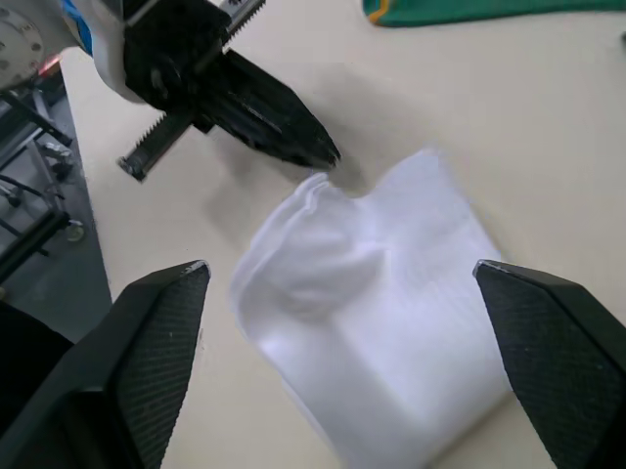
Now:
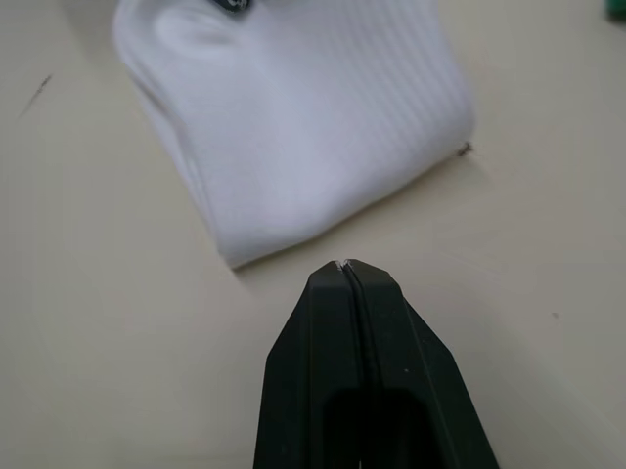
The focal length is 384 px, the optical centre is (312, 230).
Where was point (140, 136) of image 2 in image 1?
[275, 382]
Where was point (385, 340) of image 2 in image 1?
out of view
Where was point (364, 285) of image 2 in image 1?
out of view
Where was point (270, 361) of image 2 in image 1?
on the gripper
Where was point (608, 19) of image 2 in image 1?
out of view
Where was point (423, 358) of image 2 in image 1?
on the gripper
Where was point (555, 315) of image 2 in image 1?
out of view
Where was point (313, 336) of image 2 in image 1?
on the gripper
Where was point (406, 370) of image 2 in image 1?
on the gripper
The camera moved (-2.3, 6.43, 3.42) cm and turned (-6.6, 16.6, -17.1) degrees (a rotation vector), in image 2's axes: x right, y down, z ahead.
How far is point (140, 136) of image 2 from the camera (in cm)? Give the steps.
In image 1: (275, 382)
Lens distortion: small
Corrected for the turn = (275, 382) rotated by (6.6, -16.6, 17.1) degrees = (121, 309)
Shift in y = 309 − 136 = 173 px
Pixels from centre = 309 − 230 = 79 px
Depth = (focal length × move down − pixels from centre × move ahead) / shift = (384 × 6.43 − 79 × 3.42) / 173 = (2469.12 − 270.18) / 173 = 2198.94 / 173 = 12.7 cm
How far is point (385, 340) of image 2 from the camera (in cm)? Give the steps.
In image 1: out of view, so can't triangulate
Depth ≈ 6.4 cm
